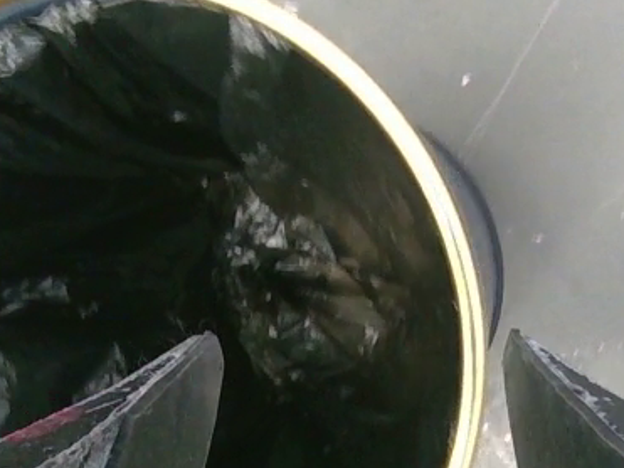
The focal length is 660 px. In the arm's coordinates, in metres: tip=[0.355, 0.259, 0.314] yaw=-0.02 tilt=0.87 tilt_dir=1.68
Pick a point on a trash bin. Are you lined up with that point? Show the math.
Trash bin: pixel (111, 160)
Where the gripper would land if lowered straight down: (434, 282)
Offset right in the picture: about -0.137 m
Offset up in the picture: about 0.061 m
Picture right, in the arm's axes = (cos(yaw), sin(yaw)) = (cos(-0.02), sin(-0.02)) = (1.000, -0.020)
Picture up, in the arm's axes = (-sin(yaw), cos(yaw)) = (0.020, 1.000)
Move = offset right * picture right + offset up * picture up = -0.137 * (1.000, -0.020) + 0.061 * (0.020, 1.000) = (-0.136, 0.064) m
Target = tip + move = (0.355, 0.259) + (-0.136, 0.064) = (0.219, 0.323) m
Distance to move = sqrt((-0.136)^2 + 0.064^2) = 0.150 m
Lined up (within 0.02 m)? 0.150 >= 0.02, so no
